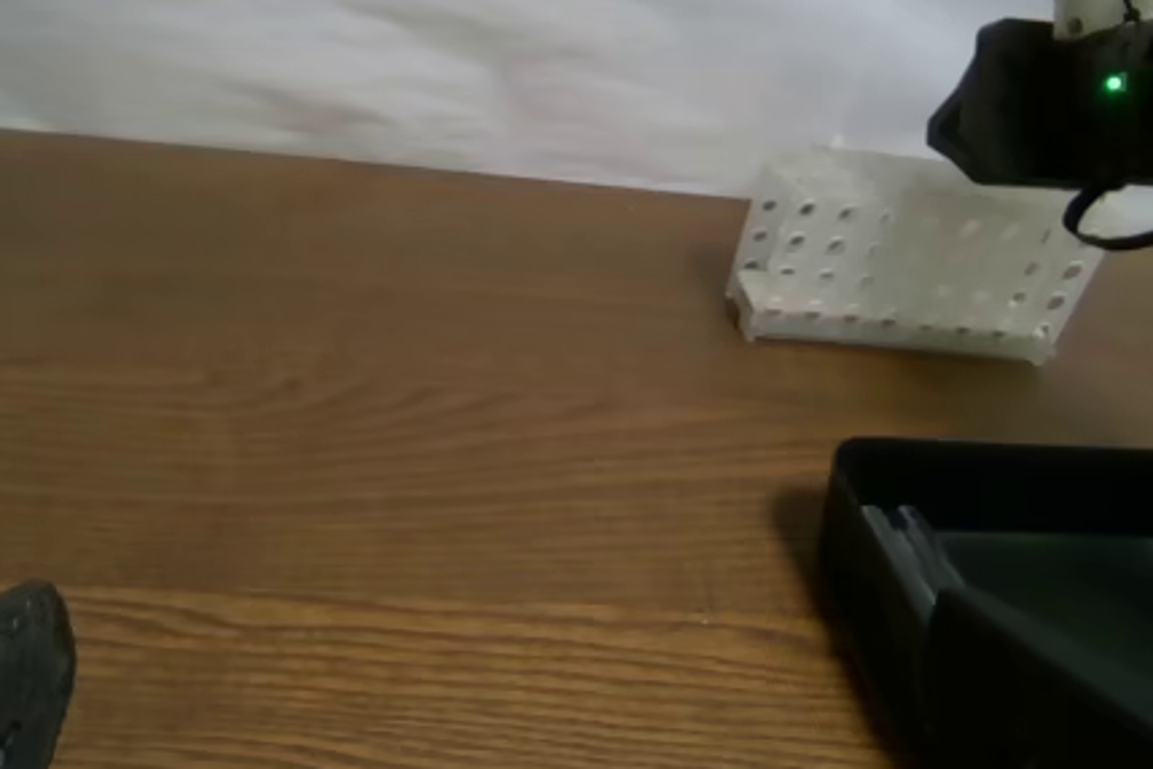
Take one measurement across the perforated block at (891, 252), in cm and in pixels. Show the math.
Actual size ≈ 19.1 cm
Edge pixels: (738, 239), (1094, 270)
Size in pixels = √((1094 − 738)² + (270 − 239)²) = 357 px
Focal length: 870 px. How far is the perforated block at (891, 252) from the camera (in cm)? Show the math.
Distance = focal length × actual size ÷ size in pixels = 870 × 19.1 ÷ 357 = 46.5 cm
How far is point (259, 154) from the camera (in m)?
0.605
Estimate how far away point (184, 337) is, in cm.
41.6
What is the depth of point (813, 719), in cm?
27.9
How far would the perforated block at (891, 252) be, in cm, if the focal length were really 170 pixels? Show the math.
Distance = focal length × actual size ÷ size in pixels = 170 × 19.1 ÷ 357 = 9.1 cm
